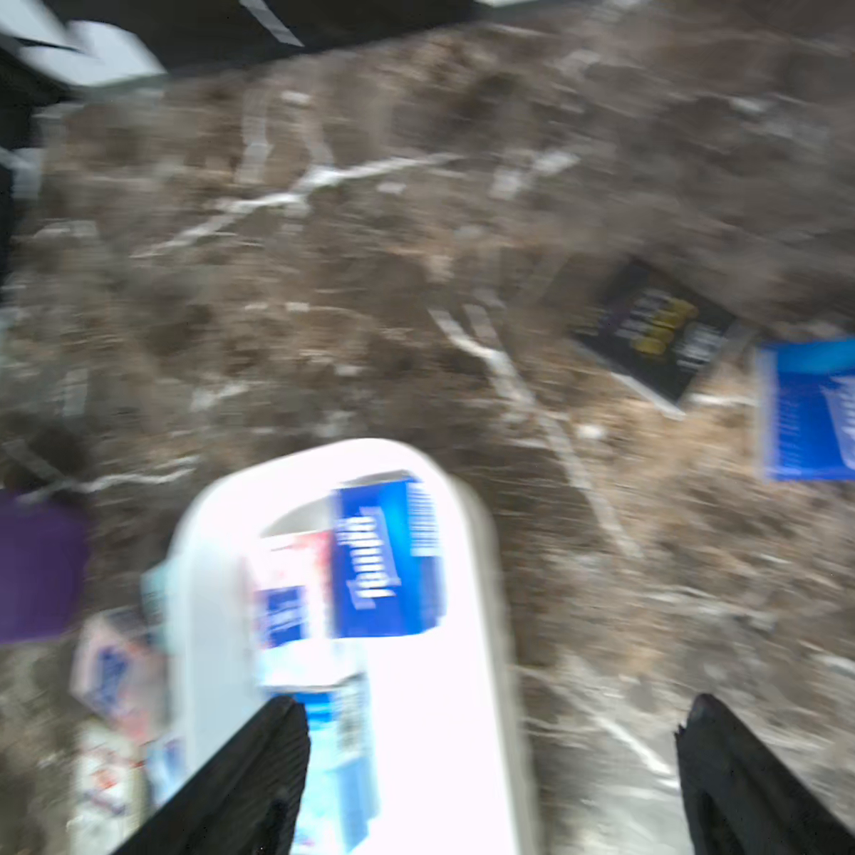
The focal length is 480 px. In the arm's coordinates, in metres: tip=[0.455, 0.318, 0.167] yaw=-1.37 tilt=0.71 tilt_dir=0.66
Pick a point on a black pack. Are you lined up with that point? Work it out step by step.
Black pack: at (651, 333)
Going straight down, the gripper lands at: (600, 601)
Gap right in the picture: about 0.030 m
Gap up in the picture: about 0.114 m
Picture right, in the arm's axes = (cos(yaw), sin(yaw)) = (cos(-1.37), sin(-1.37)) = (0.199, -0.980)
Picture up, in the arm's axes = (-sin(yaw), cos(yaw)) = (0.980, 0.199)
Move = gap right * picture right + gap up * picture up = 0.030 * (0.199, -0.980) + 0.114 * (0.980, 0.199) = (0.118, -0.007) m
Goal = tip + move = (0.455, 0.318) + (0.118, -0.007) = (0.573, 0.311) m
Distance to move = sqrt(0.118^2 + (-0.007)^2) = 0.118 m
Lined up (within 0.02 m)? 0.118 >= 0.02, so no
